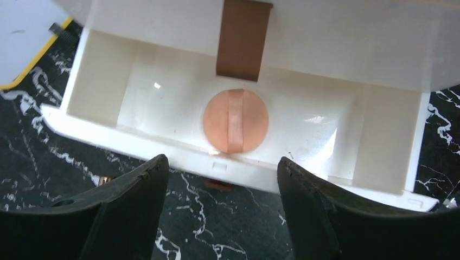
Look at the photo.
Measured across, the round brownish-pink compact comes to 6cm.
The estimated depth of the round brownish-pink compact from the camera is 21cm.
